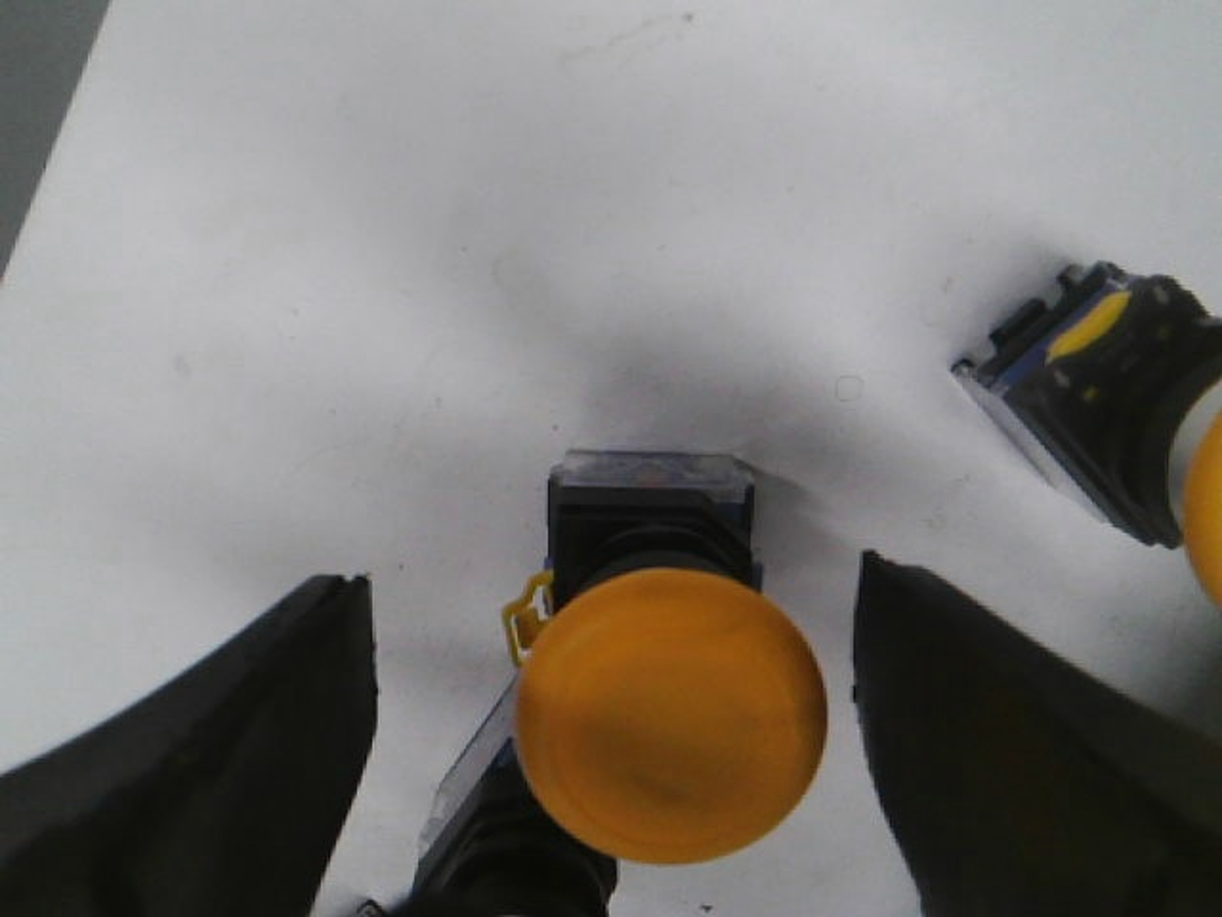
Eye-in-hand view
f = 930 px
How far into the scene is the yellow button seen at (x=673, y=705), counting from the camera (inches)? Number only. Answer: 4.4
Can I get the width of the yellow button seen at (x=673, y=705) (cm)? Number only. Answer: 3.8
